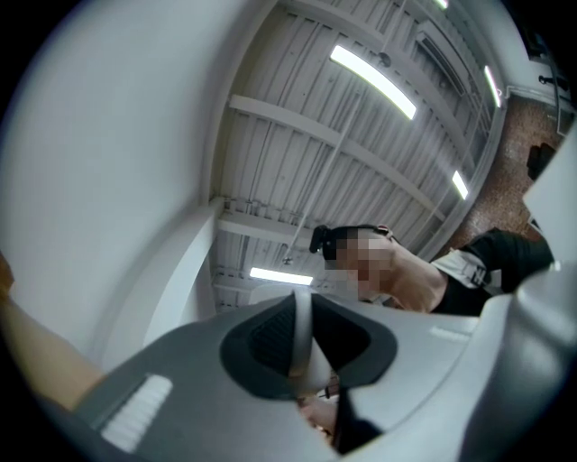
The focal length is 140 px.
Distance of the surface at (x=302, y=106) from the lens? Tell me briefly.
It's roughly 1.43 m from the lens.

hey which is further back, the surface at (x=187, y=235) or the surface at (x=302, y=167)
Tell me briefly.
The surface at (x=302, y=167) lies farther out.

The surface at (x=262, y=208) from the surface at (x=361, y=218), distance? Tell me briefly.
About 1.95 m apart.

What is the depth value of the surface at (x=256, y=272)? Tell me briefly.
I'd estimate 2.19 m.

